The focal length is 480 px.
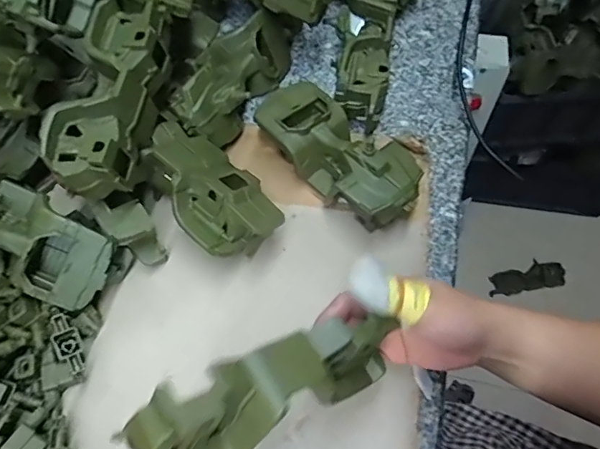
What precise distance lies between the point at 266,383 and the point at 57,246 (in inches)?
10.42

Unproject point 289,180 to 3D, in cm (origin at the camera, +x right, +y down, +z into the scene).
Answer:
(-1.0, -4.6, 49.7)

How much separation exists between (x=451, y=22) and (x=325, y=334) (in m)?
0.485

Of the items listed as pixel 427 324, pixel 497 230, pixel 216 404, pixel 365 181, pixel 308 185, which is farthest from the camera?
pixel 497 230

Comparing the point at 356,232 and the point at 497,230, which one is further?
the point at 497,230

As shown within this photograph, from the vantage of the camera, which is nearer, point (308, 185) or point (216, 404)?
point (216, 404)

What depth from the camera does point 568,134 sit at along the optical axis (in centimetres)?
102.3

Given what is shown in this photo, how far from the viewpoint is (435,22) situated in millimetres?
604

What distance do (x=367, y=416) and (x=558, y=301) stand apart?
0.983 m

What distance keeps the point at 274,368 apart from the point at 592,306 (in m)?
1.144

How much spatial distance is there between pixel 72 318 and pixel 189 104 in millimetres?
223

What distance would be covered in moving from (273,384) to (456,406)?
0.382 metres

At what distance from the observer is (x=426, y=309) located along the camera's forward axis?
31.6 centimetres

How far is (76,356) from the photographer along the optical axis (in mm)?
402

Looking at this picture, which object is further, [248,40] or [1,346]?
[248,40]

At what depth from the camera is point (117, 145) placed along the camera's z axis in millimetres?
382

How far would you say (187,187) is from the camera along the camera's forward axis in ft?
1.395

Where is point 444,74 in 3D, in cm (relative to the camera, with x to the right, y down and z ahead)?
(17.1, -17.8, 56.1)

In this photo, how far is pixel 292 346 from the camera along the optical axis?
0.273m

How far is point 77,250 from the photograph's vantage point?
39.8 centimetres

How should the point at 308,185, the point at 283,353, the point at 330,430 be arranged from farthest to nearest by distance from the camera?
the point at 308,185
the point at 330,430
the point at 283,353

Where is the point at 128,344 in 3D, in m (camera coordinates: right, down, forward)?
(-0.152, 0.107, 0.426)

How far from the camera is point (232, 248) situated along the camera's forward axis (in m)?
0.414
